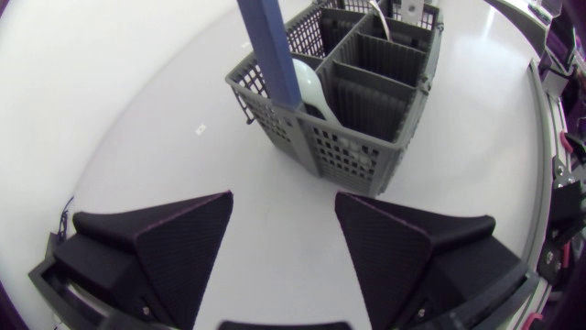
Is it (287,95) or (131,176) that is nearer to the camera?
(287,95)

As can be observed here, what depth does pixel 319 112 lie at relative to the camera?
14.8cm

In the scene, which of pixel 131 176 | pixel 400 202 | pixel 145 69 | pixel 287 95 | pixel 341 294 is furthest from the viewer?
pixel 145 69

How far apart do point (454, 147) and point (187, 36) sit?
721 millimetres

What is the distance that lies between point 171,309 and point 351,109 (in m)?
0.182

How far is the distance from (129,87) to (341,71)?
61.7 cm

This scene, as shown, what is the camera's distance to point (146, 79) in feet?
1.675

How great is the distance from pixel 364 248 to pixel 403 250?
2.5cm

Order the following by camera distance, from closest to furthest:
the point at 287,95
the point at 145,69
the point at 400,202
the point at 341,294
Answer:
1. the point at 287,95
2. the point at 341,294
3. the point at 400,202
4. the point at 145,69

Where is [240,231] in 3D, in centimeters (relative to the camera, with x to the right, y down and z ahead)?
(-5.0, 9.3, 22.1)

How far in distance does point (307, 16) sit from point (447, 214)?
0.269m

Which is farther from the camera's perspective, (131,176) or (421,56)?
(131,176)

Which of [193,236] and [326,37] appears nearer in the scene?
[193,236]

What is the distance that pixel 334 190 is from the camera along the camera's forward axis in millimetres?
214

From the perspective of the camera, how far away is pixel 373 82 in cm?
14.2

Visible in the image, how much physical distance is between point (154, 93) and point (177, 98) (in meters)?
0.129

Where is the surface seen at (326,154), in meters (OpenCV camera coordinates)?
(0.031, 0.004, 0.151)

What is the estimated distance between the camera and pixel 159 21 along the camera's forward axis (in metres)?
0.446

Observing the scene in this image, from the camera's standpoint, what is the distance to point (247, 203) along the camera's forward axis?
0.236 metres

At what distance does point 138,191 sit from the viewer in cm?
30.4

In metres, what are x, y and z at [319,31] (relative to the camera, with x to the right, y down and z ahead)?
(0.044, -0.149, 0.230)

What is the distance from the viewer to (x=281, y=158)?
0.253 meters

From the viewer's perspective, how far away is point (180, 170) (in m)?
0.294
